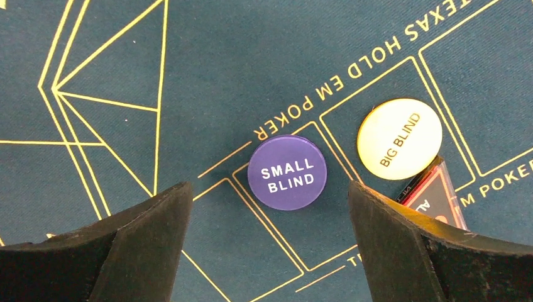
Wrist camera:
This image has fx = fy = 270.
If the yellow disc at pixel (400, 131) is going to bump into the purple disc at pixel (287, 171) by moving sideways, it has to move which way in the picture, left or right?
Left.
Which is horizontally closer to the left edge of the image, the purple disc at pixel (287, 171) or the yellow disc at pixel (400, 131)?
The purple disc.
